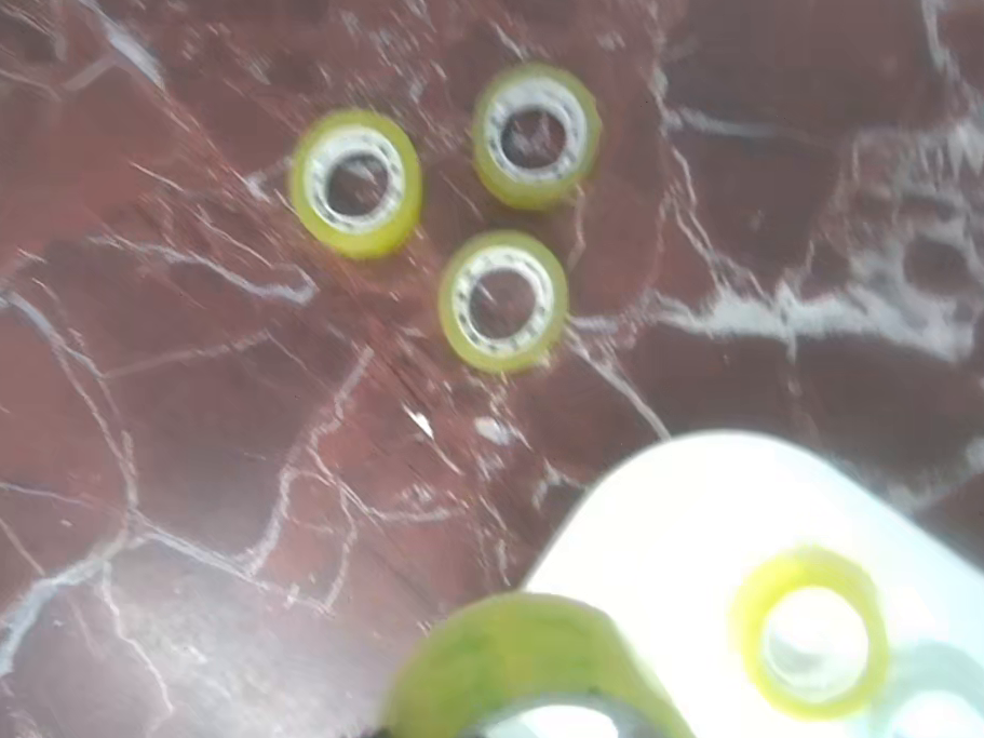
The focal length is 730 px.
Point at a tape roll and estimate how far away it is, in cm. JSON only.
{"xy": [354, 142], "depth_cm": 27.0}
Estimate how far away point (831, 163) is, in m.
0.272
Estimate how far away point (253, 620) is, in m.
0.279
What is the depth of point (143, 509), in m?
0.284
